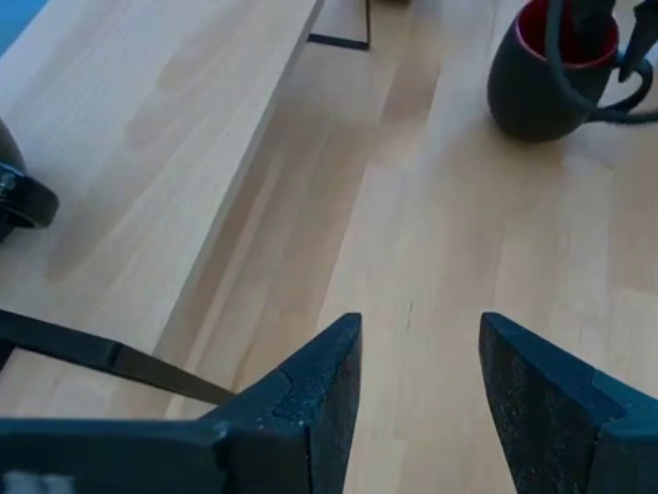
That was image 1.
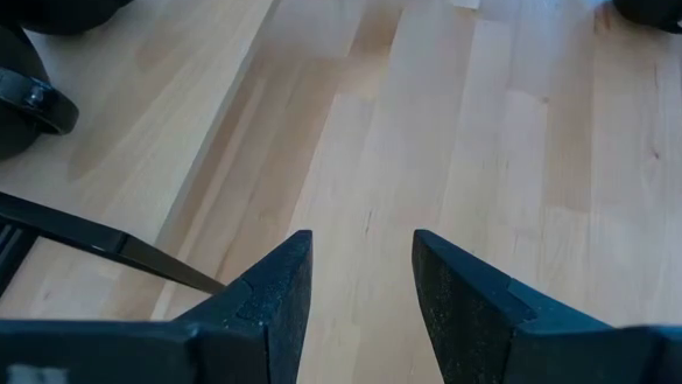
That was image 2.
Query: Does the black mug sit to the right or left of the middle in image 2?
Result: Left.
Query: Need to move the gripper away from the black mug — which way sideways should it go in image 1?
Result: Left.
